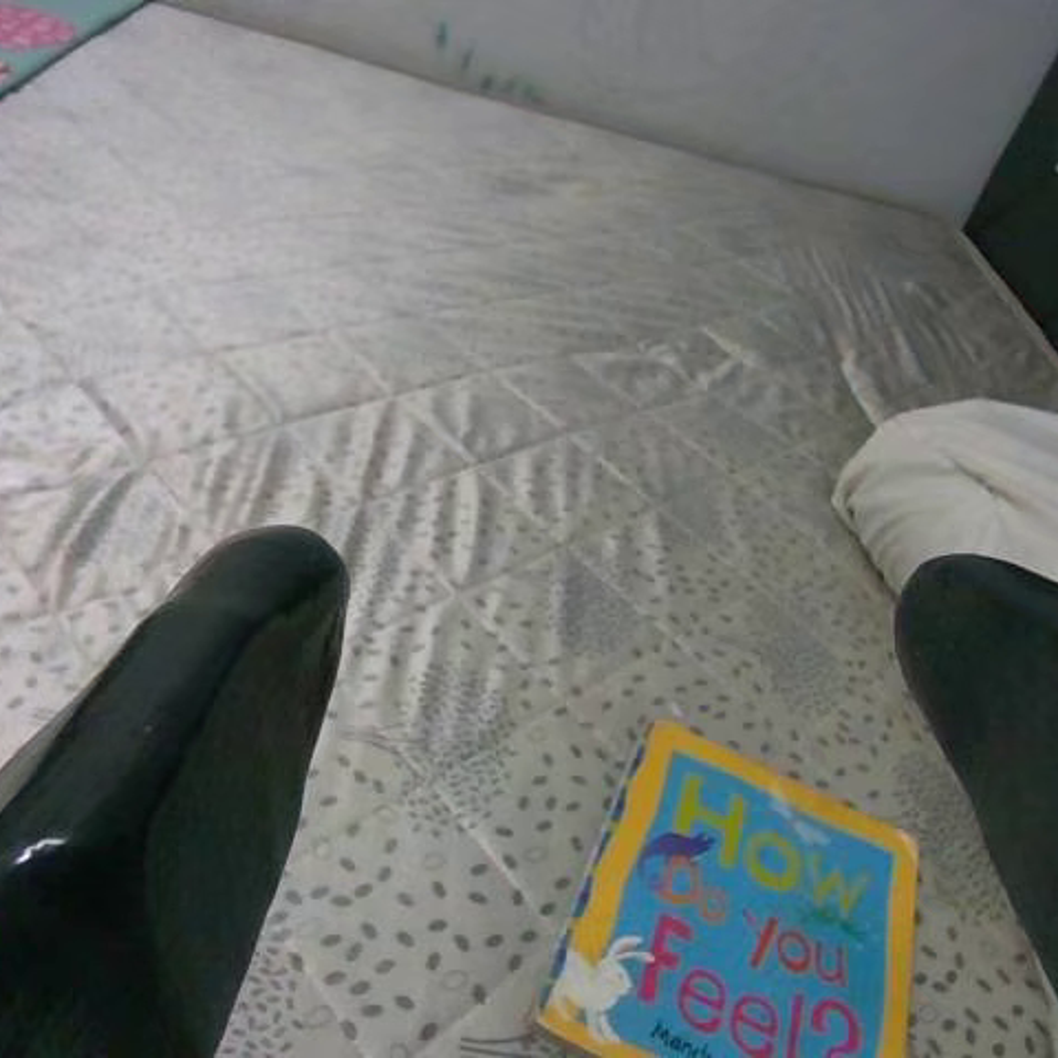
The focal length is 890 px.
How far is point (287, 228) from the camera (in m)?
0.878
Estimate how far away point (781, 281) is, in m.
1.103
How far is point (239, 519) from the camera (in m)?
0.582
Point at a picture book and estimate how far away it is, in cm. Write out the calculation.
Location: (730, 931)
Edges: (592, 871), (909, 1006)
Apparent size = sqrt((909 - 592)**2 + (1006 - 871)**2) = 345 px
Physical size ~ 17.5 cm
Depth = focal length * physical size / apparent size = 890 * 17.5 / 345 = 45.1 cm
